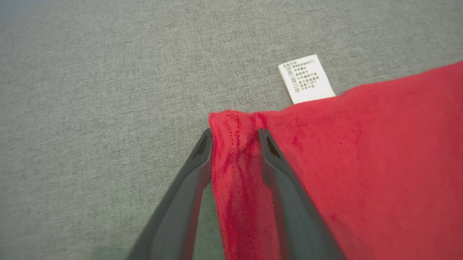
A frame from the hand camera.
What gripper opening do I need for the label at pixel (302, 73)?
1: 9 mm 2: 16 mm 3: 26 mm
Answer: 3
